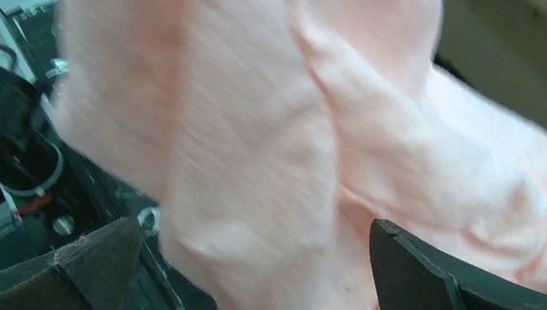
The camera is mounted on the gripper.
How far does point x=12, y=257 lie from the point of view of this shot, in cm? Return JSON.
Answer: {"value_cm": 40.2}
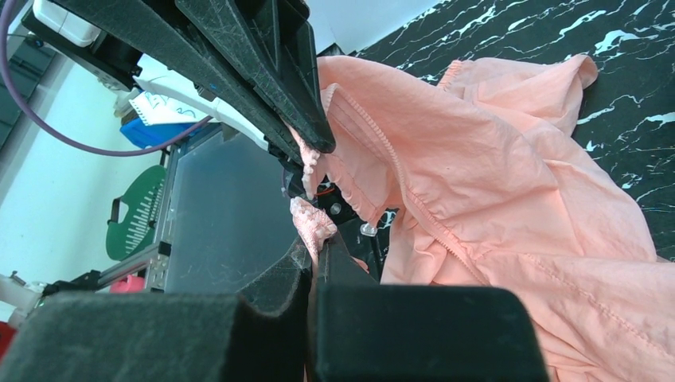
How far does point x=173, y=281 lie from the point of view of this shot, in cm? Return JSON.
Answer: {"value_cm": 72.3}
